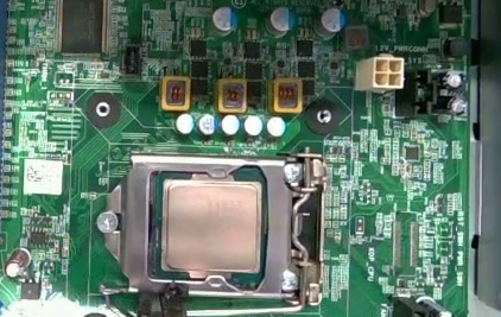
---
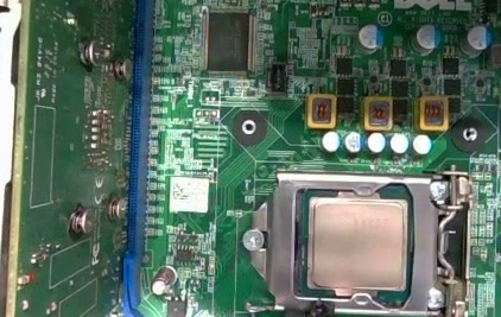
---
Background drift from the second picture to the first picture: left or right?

Left

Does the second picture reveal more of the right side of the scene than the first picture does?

No

